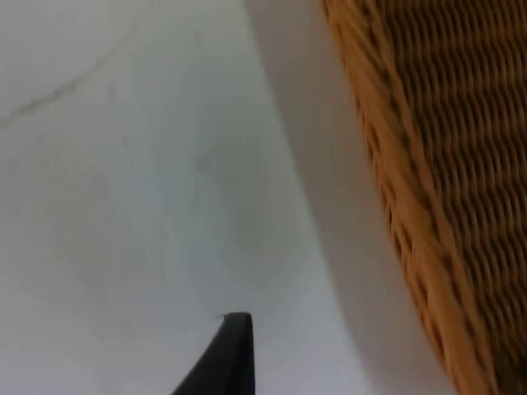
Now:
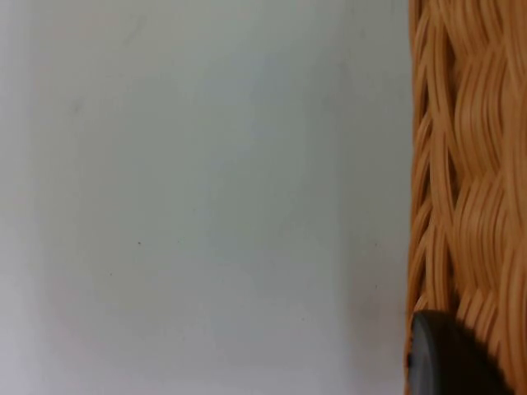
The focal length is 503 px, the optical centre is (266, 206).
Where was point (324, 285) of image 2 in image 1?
out of view
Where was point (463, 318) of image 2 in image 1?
moved
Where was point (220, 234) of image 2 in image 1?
out of view
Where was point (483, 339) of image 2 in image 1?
moved
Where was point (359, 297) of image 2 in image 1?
out of view
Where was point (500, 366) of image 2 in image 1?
on the gripper
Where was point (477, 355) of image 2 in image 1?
on the gripper
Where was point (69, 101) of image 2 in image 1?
out of view
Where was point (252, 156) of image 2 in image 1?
out of view
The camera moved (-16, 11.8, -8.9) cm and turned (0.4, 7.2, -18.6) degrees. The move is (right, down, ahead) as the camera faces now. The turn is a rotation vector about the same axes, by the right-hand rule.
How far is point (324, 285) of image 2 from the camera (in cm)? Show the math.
Same point in image 1: out of view, so can't triangulate
Depth by eye ≈ 28.9 cm
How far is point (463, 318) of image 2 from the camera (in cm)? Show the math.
Same point in image 1: it moved, so can't triangulate
Depth by eye ≈ 13.1 cm
